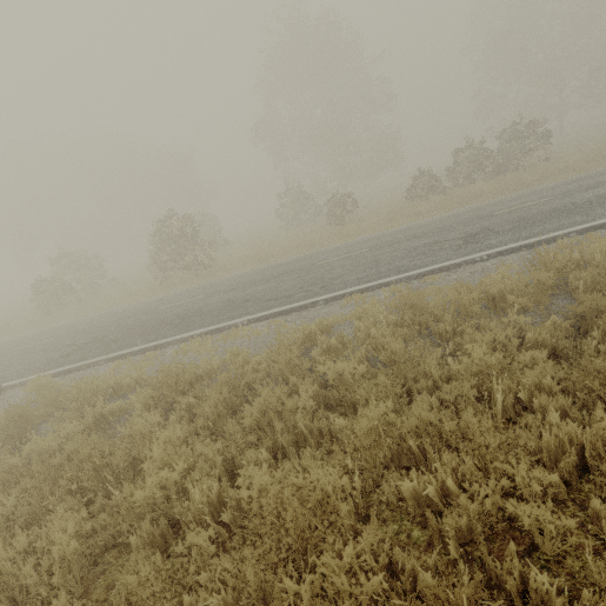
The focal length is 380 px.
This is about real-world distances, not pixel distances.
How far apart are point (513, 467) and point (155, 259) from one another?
18.7 metres

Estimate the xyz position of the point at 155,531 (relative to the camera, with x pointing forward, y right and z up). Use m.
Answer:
(3.67, -1.45, -2.24)

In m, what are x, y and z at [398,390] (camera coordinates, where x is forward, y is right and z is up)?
(4.59, 1.14, -1.04)

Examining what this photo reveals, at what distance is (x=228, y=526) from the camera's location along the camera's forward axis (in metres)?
3.79

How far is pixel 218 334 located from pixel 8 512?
5247mm

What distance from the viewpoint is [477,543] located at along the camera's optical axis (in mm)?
2952

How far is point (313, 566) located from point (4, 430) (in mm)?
6193

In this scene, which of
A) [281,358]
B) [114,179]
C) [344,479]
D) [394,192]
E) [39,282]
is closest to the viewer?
[344,479]

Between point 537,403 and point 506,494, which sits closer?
point 506,494

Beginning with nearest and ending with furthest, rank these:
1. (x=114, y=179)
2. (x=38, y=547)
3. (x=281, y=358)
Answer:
1. (x=38, y=547)
2. (x=281, y=358)
3. (x=114, y=179)

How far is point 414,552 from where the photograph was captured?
119 inches

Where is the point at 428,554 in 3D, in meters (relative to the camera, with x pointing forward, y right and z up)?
(2.89, 0.94, -1.89)

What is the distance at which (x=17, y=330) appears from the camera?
19.7 m

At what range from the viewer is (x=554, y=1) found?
33.2 metres

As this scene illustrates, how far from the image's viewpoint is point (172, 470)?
170 inches

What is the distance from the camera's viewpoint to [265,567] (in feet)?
9.57

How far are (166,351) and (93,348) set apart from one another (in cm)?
304

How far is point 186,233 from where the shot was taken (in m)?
19.3

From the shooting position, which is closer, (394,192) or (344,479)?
(344,479)

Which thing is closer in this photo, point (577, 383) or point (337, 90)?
point (577, 383)
